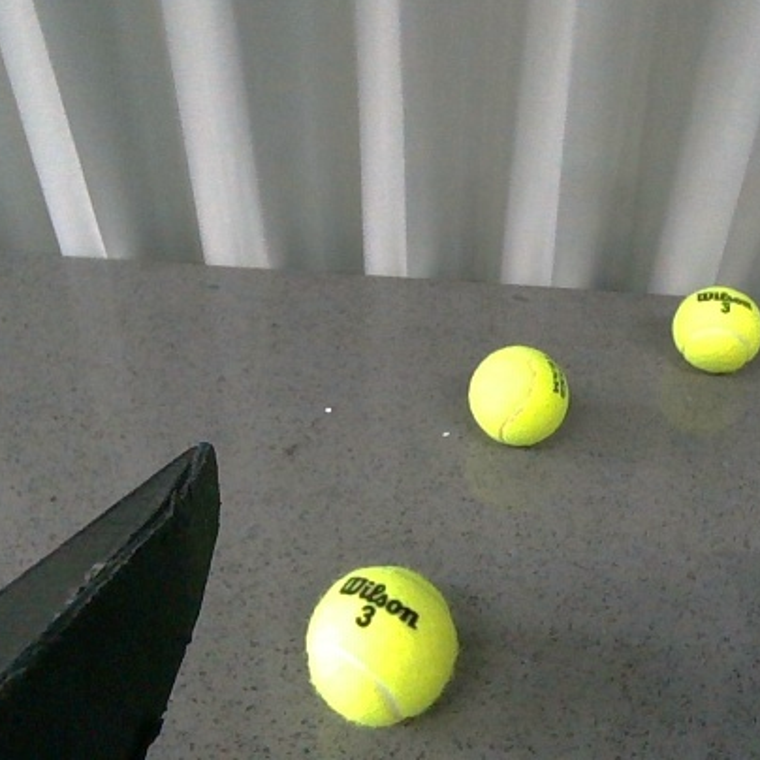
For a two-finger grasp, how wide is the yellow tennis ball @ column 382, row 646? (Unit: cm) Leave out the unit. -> 6.7
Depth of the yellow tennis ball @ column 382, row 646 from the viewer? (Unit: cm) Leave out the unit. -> 32.3
